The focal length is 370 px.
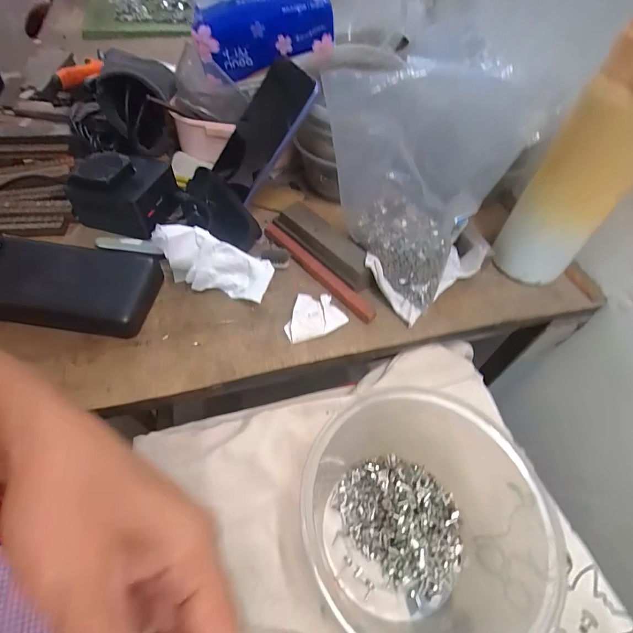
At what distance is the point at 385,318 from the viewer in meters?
0.335

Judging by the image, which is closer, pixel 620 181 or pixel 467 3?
pixel 620 181

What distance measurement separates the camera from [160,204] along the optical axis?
15.02 inches

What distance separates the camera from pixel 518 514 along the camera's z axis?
0.274 m

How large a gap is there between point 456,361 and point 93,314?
0.310 meters

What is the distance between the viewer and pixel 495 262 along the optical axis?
372mm

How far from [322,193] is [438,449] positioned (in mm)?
291

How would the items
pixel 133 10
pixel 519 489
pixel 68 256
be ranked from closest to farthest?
pixel 519 489 < pixel 68 256 < pixel 133 10

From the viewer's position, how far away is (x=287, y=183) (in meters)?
0.447

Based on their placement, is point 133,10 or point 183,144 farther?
point 133,10

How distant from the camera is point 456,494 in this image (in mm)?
276

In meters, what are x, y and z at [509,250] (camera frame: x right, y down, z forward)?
(0.187, -0.064, 0.360)

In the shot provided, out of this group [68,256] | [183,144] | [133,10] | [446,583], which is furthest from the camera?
[133,10]

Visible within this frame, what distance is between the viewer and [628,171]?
0.923 feet

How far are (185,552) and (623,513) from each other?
569 millimetres

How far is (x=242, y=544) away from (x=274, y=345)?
0.141 m

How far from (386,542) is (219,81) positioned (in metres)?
0.463

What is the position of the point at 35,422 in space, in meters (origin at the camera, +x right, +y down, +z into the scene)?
(-0.118, 0.045, 0.156)

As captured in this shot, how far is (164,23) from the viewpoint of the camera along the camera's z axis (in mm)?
741

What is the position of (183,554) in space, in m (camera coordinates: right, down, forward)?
(-0.050, 0.089, 0.140)

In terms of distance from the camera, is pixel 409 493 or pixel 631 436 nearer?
pixel 409 493

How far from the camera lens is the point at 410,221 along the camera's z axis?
0.368 meters

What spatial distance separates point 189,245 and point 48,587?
23.6 centimetres
